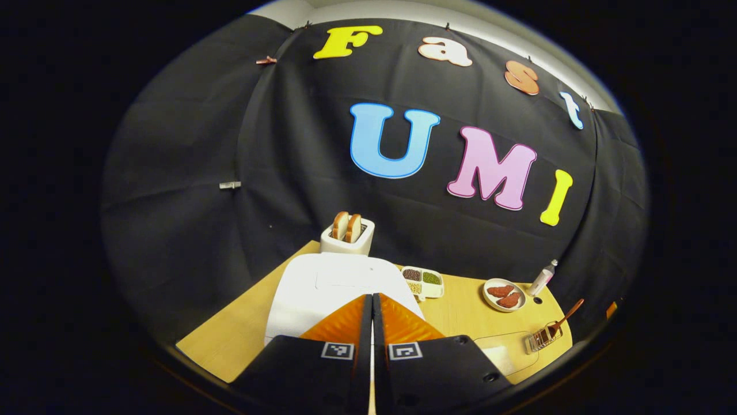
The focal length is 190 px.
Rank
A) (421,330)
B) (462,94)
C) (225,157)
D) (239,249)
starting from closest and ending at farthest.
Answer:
(421,330)
(462,94)
(225,157)
(239,249)

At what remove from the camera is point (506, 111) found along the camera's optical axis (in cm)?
45.8

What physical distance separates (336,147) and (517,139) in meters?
0.71

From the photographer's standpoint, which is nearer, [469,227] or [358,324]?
[358,324]

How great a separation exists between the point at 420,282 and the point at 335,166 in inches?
21.75

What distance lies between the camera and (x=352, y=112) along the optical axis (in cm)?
58.9

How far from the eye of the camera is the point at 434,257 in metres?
0.69

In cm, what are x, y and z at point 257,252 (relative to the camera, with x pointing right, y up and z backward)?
(-55.9, -23.4, -75.9)

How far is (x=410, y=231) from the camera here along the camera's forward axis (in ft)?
2.23

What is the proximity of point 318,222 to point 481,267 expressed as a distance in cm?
72.5

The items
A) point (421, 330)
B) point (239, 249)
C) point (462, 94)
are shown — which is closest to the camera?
point (421, 330)

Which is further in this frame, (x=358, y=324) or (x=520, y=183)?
(x=520, y=183)

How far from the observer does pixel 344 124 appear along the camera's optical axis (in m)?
0.61

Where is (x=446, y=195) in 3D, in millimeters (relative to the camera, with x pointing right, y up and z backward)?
(273, 64, -622)

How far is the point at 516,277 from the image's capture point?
1.995ft

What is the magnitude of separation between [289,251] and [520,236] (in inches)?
41.14

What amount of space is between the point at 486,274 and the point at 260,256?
3.518ft

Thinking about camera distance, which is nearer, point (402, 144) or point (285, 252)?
point (402, 144)

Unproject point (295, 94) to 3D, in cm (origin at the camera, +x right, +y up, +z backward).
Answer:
(-31.6, 55.0, -57.5)

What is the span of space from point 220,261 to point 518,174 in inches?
52.47

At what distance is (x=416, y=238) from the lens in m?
0.69

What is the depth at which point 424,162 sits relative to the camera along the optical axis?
0.60 metres

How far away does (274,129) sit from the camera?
628mm
